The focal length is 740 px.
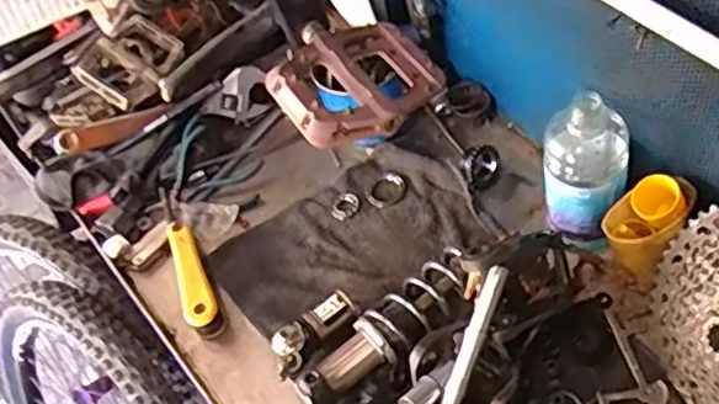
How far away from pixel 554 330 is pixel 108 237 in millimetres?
465

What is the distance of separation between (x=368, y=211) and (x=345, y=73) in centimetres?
27.9

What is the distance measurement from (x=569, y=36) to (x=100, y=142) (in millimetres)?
528

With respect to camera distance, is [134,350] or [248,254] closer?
[248,254]

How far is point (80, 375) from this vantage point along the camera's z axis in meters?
1.332

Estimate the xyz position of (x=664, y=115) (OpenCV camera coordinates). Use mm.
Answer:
(254, -72, 594)

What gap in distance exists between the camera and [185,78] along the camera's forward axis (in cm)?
85.9

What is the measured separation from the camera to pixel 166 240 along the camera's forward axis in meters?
0.802

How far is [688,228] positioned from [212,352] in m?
0.446

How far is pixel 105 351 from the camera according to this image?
0.999 m

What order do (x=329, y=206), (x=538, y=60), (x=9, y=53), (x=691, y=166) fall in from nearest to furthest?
1. (x=691, y=166)
2. (x=538, y=60)
3. (x=329, y=206)
4. (x=9, y=53)

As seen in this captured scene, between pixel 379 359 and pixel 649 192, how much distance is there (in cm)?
27.4

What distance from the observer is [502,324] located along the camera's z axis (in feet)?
2.025

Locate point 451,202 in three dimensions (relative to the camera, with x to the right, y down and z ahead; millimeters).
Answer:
(97, 1, 770)

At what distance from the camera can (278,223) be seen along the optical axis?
0.798m

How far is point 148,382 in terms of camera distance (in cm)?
97.8

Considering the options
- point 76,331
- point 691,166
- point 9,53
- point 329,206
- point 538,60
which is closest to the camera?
point 691,166

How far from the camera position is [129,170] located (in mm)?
833

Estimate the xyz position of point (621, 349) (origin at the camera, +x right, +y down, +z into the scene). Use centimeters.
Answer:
(23.2, 13.0, 63.1)

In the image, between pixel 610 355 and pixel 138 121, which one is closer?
pixel 610 355

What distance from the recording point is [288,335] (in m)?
0.641

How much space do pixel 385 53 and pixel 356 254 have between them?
0.263 metres

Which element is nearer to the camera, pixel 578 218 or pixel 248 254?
pixel 578 218
